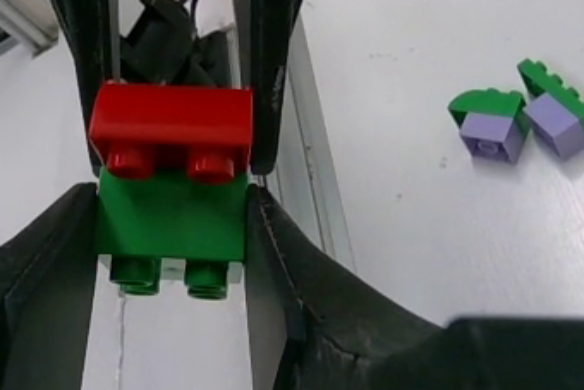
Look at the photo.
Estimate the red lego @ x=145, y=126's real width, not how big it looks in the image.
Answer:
1.7 centimetres
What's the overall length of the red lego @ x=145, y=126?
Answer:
3.1 centimetres
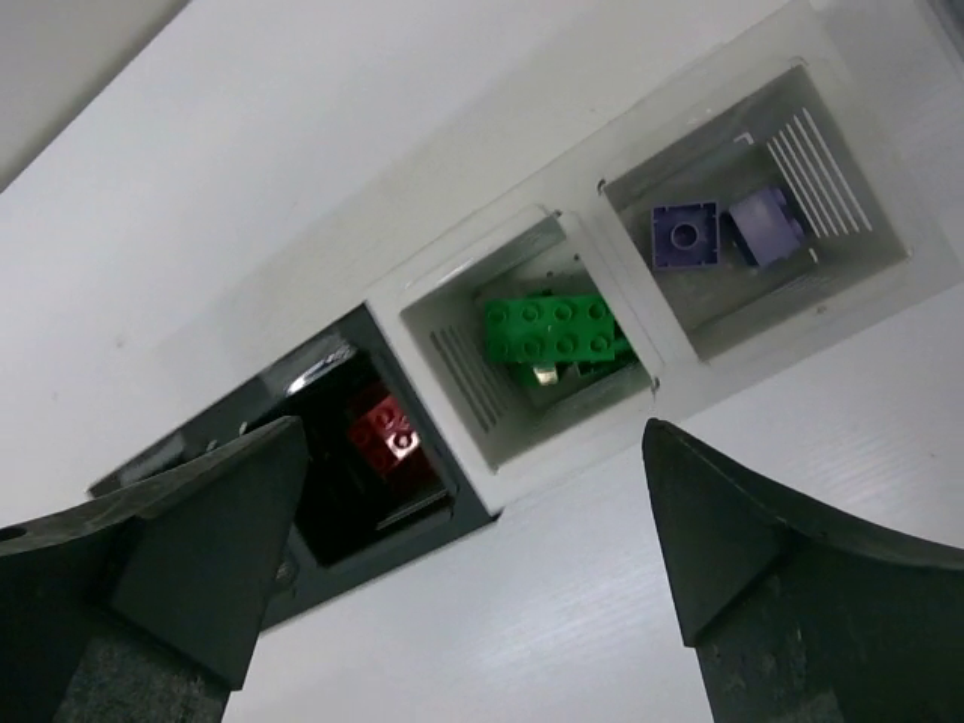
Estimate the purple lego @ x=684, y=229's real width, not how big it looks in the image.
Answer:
3.2 centimetres
